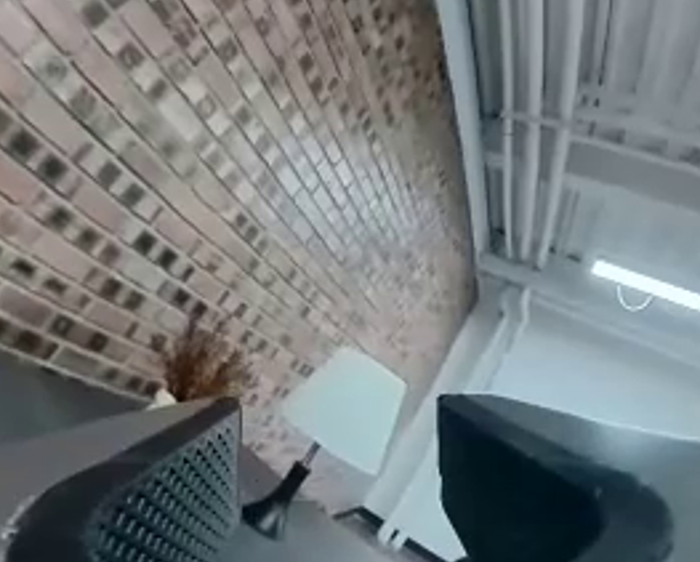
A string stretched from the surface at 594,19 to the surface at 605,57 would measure 8.8 in.
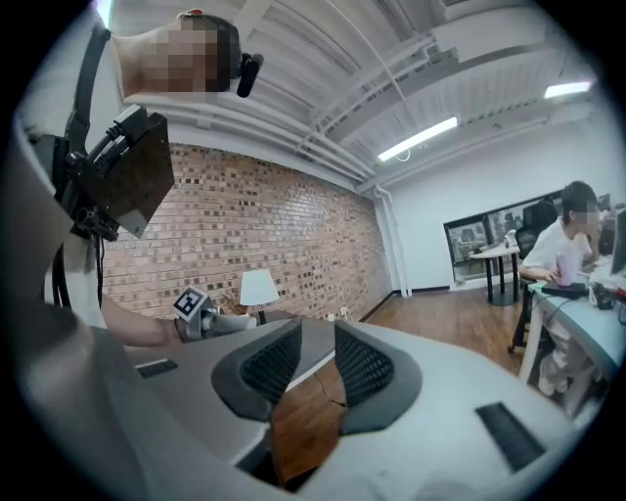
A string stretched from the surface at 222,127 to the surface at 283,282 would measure 73.1 in.
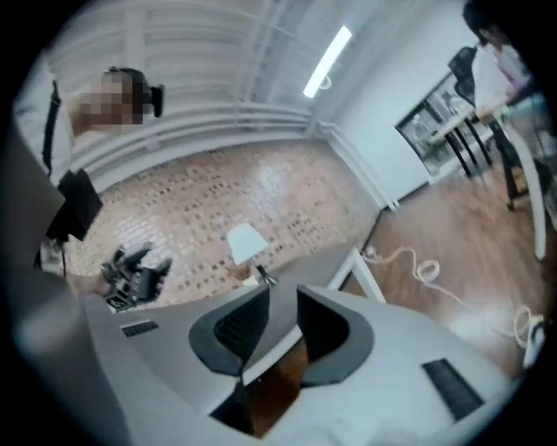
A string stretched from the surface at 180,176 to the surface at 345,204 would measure 95.4 in.
